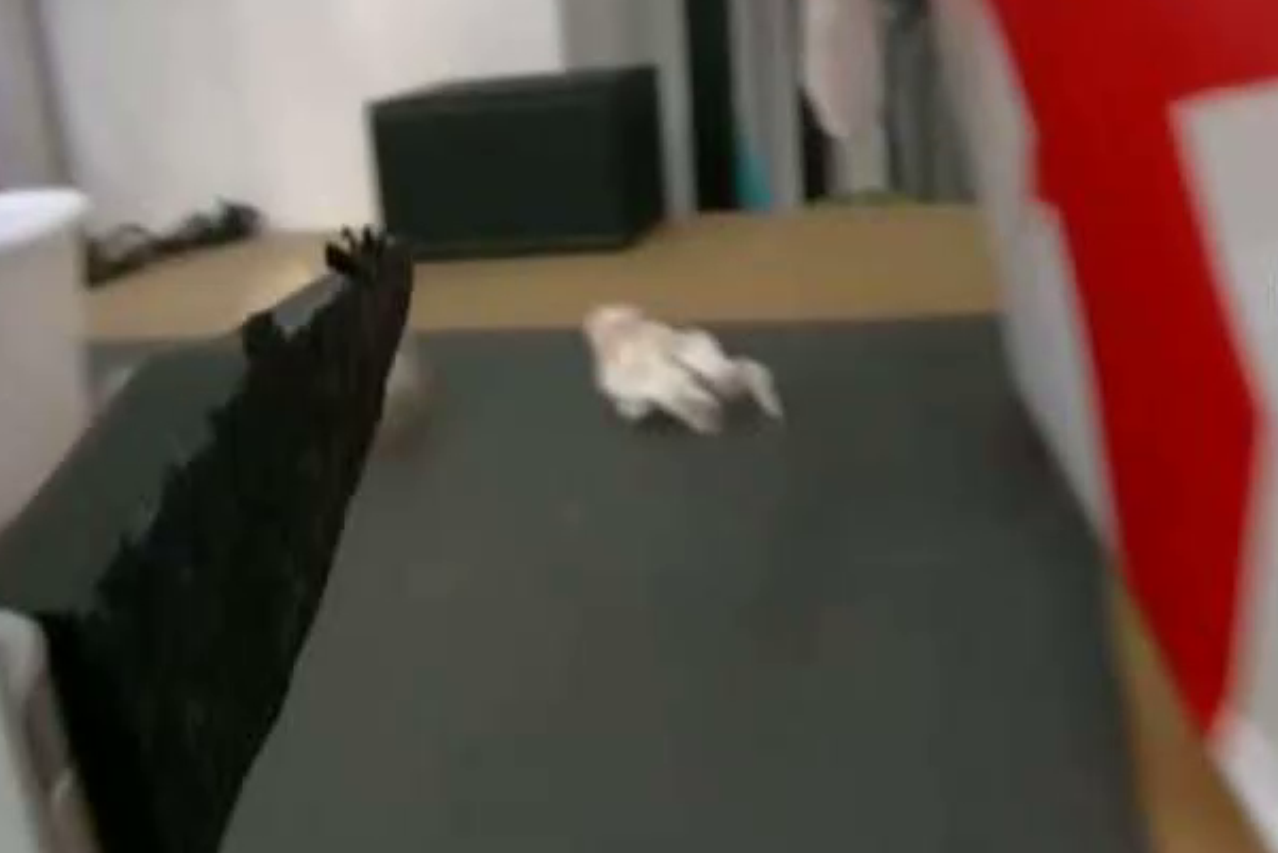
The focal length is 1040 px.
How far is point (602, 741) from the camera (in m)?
0.299
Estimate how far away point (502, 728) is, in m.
0.308
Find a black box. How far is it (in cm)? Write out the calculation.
Position in the image: (494, 164)
Edge pixels: (376, 176), (660, 154)
Apparent size = sqrt((660 - 376)**2 + (176 - 154)**2) = 285 px
Physical size ~ 21.7 cm
Depth = focal length * physical size / apparent size = 1040 * 21.7 / 285 = 79.2 cm
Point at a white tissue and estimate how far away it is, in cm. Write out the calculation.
Position in the image: (658, 366)
Edge pixels: (594, 357), (775, 387)
Apparent size = sqrt((775 - 594)**2 + (387 - 357)**2) = 183 px
Physical size ~ 8.5 cm
Depth = focal length * physical size / apparent size = 1040 * 8.5 / 183 = 48.3 cm
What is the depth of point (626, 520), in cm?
41.6
